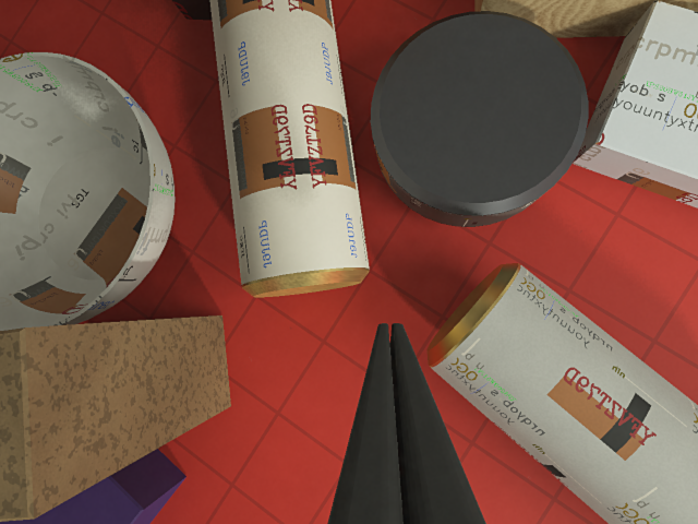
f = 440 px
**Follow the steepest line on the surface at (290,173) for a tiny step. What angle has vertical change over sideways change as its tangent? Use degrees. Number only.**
11

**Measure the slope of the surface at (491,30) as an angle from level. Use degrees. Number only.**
0

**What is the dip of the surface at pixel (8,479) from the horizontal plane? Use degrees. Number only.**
0

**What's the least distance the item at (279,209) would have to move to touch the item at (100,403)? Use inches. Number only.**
1.0

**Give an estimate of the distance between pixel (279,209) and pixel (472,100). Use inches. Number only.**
3.4

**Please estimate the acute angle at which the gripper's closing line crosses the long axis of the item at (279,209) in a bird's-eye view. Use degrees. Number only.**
83

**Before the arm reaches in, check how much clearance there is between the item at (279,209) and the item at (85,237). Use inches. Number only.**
1.0

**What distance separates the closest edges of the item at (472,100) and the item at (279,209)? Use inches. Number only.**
0.4

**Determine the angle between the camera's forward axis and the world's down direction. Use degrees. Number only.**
9

